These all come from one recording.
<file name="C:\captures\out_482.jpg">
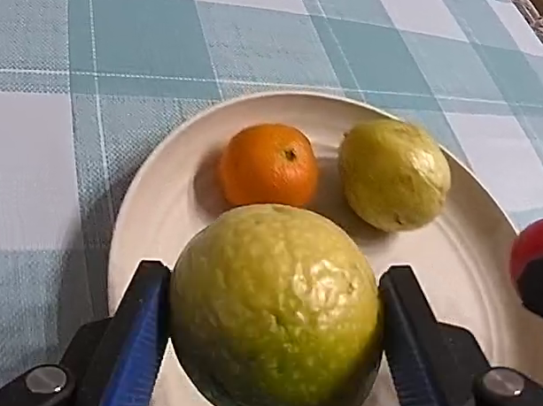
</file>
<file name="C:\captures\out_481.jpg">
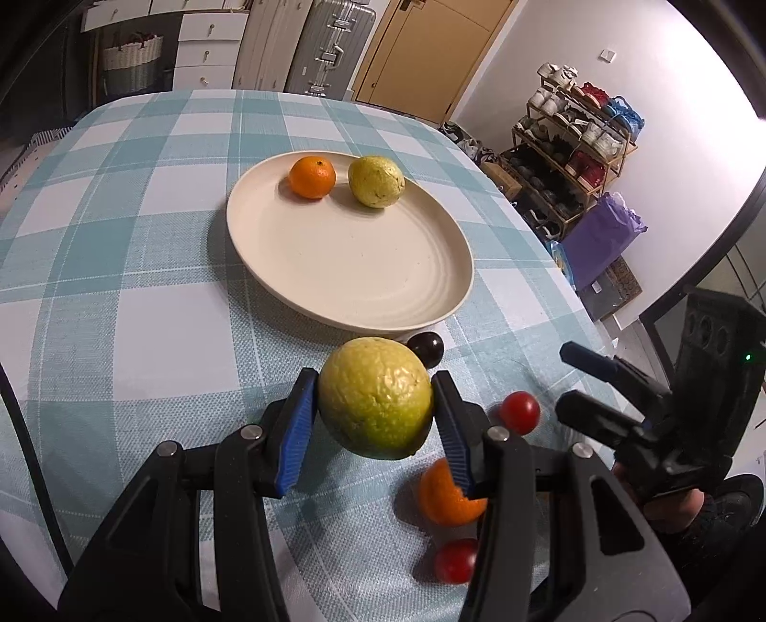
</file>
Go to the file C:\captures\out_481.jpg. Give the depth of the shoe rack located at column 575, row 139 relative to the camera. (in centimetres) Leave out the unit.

119.3

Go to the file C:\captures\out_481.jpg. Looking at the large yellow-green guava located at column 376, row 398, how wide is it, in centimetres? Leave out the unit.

4.3

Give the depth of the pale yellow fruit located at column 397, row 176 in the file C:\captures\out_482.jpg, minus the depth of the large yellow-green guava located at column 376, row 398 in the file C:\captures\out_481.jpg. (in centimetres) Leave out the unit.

11.9

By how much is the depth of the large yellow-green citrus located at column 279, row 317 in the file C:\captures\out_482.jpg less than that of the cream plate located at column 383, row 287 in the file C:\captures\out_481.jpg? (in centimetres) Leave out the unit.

11.7

